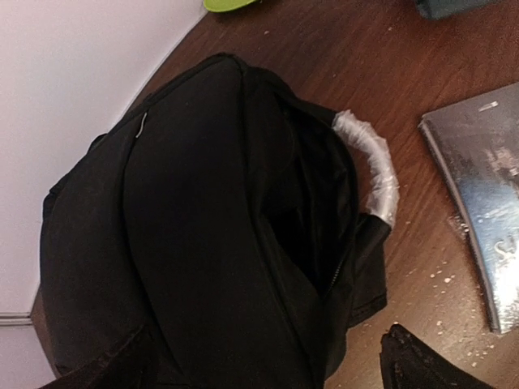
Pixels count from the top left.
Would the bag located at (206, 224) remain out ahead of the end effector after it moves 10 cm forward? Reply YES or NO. NO
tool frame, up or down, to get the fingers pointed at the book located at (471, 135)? up
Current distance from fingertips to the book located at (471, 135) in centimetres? 24.7 cm
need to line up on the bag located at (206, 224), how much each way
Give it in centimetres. left by 3.3 cm, then up by 1.8 cm
